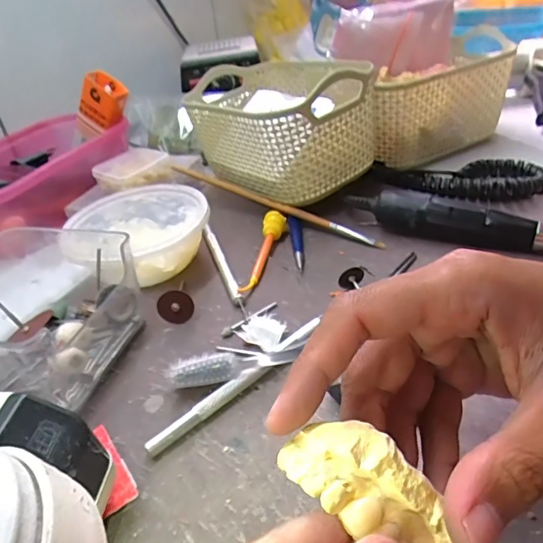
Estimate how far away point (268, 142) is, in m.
0.39
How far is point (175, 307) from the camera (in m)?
0.30
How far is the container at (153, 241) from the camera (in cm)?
34.4
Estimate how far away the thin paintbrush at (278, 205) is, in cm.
39.1
